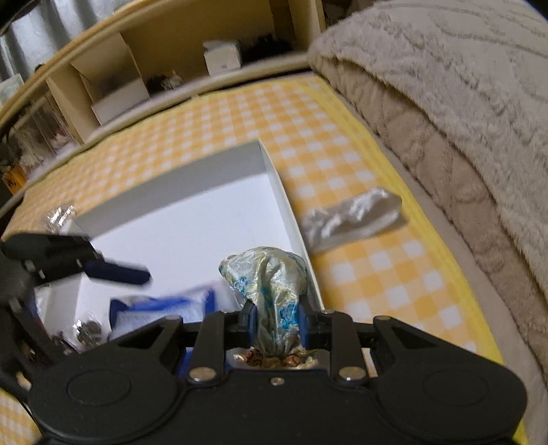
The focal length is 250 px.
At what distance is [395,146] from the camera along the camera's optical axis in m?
0.31

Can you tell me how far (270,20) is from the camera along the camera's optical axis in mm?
590

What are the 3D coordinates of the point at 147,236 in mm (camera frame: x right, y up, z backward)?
(-172, 2, -302)

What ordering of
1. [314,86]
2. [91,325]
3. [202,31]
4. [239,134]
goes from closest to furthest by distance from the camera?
[91,325]
[239,134]
[314,86]
[202,31]

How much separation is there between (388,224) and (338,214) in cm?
5.4

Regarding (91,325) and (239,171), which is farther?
(239,171)

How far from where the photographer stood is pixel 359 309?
206 mm

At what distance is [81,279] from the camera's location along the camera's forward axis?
0.28 metres

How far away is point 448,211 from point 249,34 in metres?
0.77

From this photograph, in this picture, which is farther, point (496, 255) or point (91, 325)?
point (91, 325)

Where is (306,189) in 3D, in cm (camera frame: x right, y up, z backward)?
(3.1, 5.8, -30.2)

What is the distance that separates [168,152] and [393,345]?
45.8cm

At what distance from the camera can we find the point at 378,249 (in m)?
0.24

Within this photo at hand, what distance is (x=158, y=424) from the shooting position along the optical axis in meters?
0.04

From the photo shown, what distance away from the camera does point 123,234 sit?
0.32 metres

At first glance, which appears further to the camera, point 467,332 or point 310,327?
point 467,332

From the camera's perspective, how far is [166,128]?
46.4 cm

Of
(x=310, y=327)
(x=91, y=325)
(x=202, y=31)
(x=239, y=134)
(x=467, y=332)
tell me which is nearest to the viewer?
(x=310, y=327)

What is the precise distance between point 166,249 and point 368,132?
329 mm

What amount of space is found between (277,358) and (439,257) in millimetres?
198

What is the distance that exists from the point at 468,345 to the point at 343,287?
131 millimetres

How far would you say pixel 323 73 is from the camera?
17.48 inches

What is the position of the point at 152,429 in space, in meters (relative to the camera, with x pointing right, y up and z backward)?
(-0.025, -0.037, -0.034)
